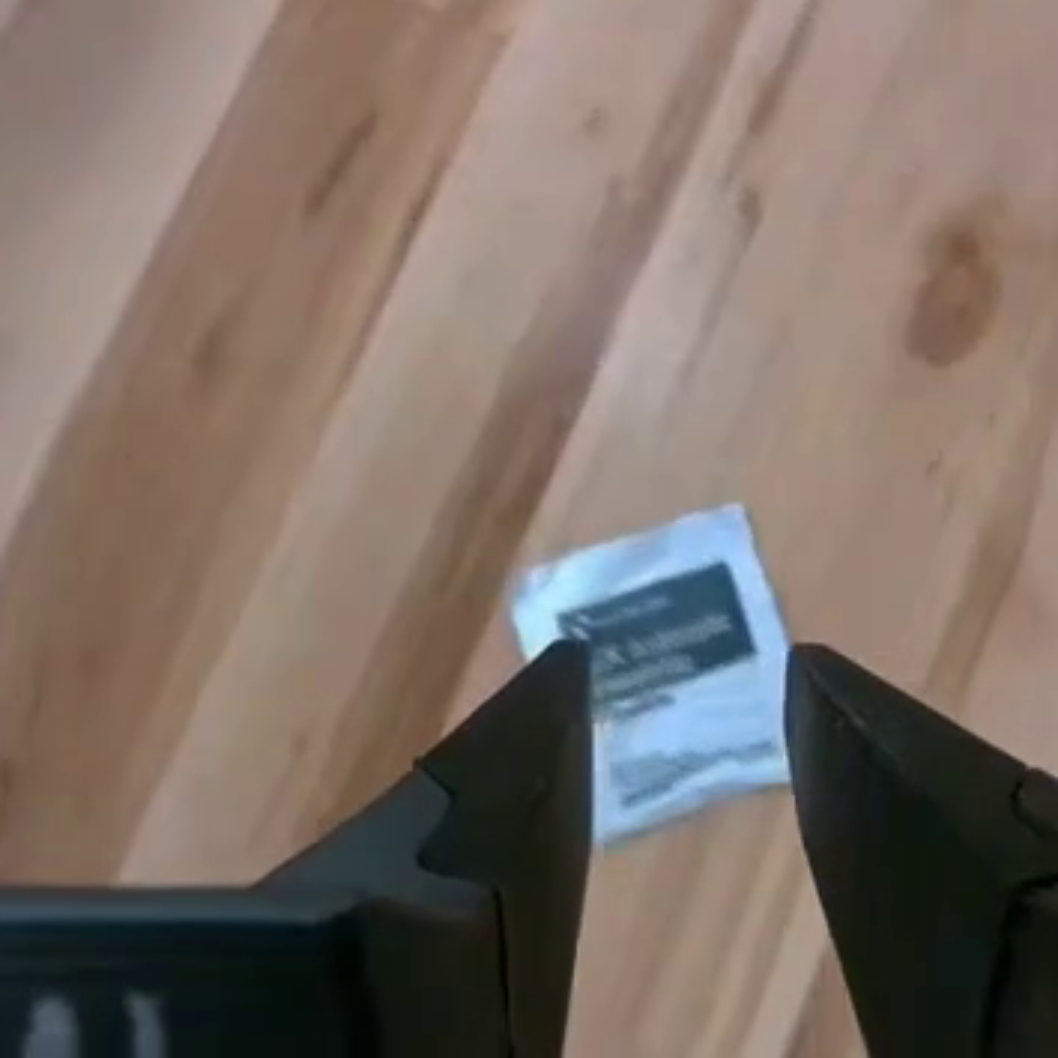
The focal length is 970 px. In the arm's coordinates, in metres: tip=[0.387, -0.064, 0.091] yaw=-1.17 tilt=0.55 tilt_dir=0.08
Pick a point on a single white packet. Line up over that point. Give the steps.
Single white packet: pixel (659, 667)
Where the gripper would land: (582, 696)
Offset right in the picture ≈ 0.015 m
Offset up in the picture ≈ 0.005 m
Picture right, in the arm's axes = (cos(yaw), sin(yaw)) = (cos(-1.17), sin(-1.17)) = (0.390, -0.921)
Picture up, in the arm's axes = (-sin(yaw), cos(yaw)) = (0.921, 0.390)
Move = offset right × picture right + offset up × picture up = 0.015 × (0.390, -0.921) + 0.005 × (0.921, 0.390) = (0.010, -0.012) m
Goal = tip + move = (0.387, -0.064) + (0.010, -0.012) = (0.397, -0.076) m
Length of the move = √(0.010² + (-0.012)²) = 0.016 m
Lined up before the move (within 0.02 m)? 0.016 < 0.02, so yes
